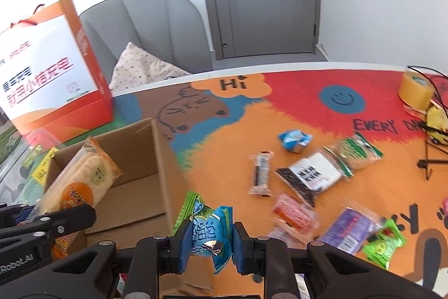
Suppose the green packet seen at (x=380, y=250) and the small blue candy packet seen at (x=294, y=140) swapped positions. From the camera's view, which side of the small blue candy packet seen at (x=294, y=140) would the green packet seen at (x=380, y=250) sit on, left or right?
Left
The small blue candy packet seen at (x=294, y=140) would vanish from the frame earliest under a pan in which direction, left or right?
Left
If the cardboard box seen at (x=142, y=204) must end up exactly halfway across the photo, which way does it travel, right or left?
Right
